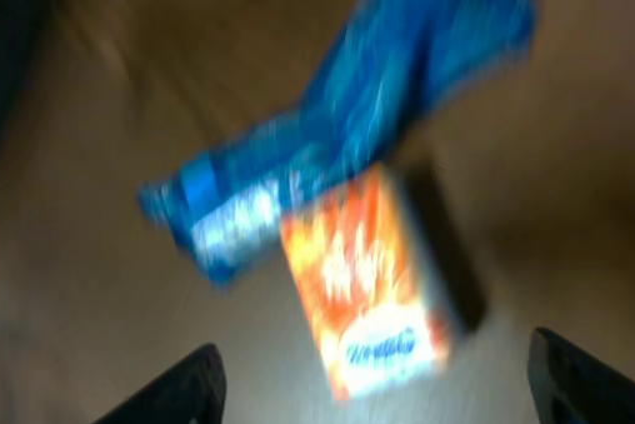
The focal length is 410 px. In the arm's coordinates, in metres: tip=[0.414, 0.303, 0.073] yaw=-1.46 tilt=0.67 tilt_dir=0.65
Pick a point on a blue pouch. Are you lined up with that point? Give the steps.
Blue pouch: pixel (414, 44)
Going straight down, the gripper lands at: (415, 345)
Error right in the picture ~ 0.003 m
Error up in the picture ~ 0.104 m
Picture right, in the arm's axes = (cos(yaw), sin(yaw)) = (cos(-1.46), sin(-1.46)) = (0.111, -0.994)
Picture up, in the arm's axes = (-sin(yaw), cos(yaw)) = (0.994, 0.111)
Move = error right * picture right + error up * picture up = 0.003 * (0.111, -0.994) + 0.104 * (0.994, 0.111) = (0.104, 0.009) m
New position = tip + move = (0.414, 0.303) + (0.104, 0.009) = (0.518, 0.312) m
Length of the move = sqrt(0.104**2 + 0.009**2) = 0.104 m
Lined up (within 0.02 m)? 0.104 >= 0.02, so no
